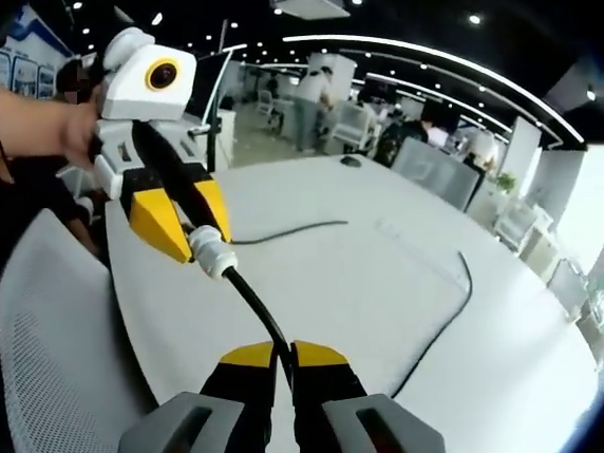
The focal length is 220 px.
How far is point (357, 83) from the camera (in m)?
4.00
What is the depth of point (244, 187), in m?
0.60
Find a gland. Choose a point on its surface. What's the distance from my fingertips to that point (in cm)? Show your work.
Where the fingertips would meet: pixel (283, 336), depth: about 12.5 cm
Gland: pixel (208, 252), depth: about 10.7 cm
Forward = object depth - fingertip depth = 10.7 - 12.5 = -1.8 cm
Right of the fingertips: about -3.7 cm
Down from the fingertips: about -5.3 cm
Straight-line distance = sqrt(forward^2 + right^2 + down^2) = sqrt((-1.8)^2 + (-3.7)^2 + (-5.3)^2) = 6.7 cm
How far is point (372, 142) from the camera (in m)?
2.70
